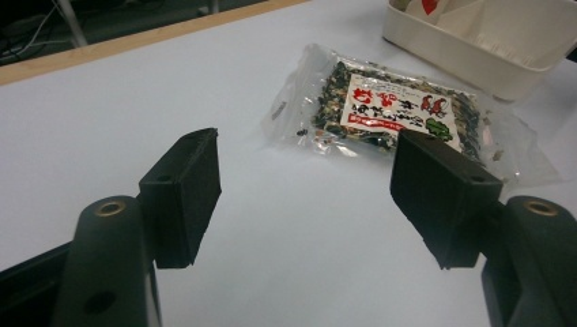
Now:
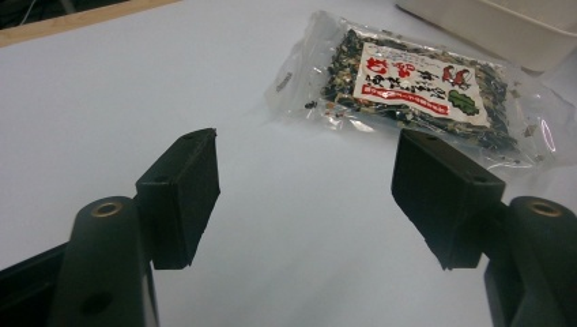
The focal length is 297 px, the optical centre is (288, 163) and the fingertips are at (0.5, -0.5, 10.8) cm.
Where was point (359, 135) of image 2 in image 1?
[345, 159]
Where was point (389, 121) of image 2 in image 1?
[372, 147]
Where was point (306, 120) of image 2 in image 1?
[298, 146]
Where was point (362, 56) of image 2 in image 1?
[349, 87]
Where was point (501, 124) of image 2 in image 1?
[472, 149]
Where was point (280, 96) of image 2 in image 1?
[275, 124]
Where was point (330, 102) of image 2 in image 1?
[319, 130]
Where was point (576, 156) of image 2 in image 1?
[535, 178]
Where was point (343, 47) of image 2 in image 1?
[332, 78]
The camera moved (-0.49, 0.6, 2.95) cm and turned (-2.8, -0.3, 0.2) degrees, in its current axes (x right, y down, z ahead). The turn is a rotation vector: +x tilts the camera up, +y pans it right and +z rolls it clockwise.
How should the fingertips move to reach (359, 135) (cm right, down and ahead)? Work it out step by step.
Match in image 1: (345, 159)
Lens distortion: small, but the parallax is too slight for a reliable depth
Depth by eye: about 25.5 cm
Right of the camera = (x - centre x) * depth / focal length = (359 - 288) * 25.5 / 297 = 6.1 cm
Down from the camera = (y - centre y) * depth / focal length = (135 - 163) * 25.5 / 297 = -2.4 cm
From the fingertips = (right, down, depth) - fingertips = (6.1, -2.4, 25.5) - (0.5, -0.5, 10.8) = (5.6, -1.9, 14.7) cm
Between the fingers? no
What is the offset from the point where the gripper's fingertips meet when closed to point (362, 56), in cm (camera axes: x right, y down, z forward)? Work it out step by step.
Match in image 1: (349, 87)
Lens distortion: small
With the camera's turn undone = (349, 87) rotated by (2.8, 0.3, -0.2) degrees = (351, 71)
Disparity in y = 71 - 56 = 15 px
Pixels from centre = 71 - 163 = -92 px
Depth = (focal length * move down - pixels from centre * move ahead) / disparity = (297 * 0.6 - (-92) * 2.95) / 15 = (178.2 - (-271.4)) / 15 = 449.6 / 15 = 30.0 cm
Right of the camera = (x - centre x) * depth / focal length = (362 - 288) * 30.0 / 297 = 7.5 cm
Down from the camera = (y - centre y) * depth / focal length = (56 - 163) * 30.0 / 297 = -10.8 cm
From the fingertips = (right, down, depth) - fingertips = (7.5, -10.8, 30.0) - (0.5, -0.5, 10.8) = (7.0, -10.3, 19.2) cm
Between the fingers? no
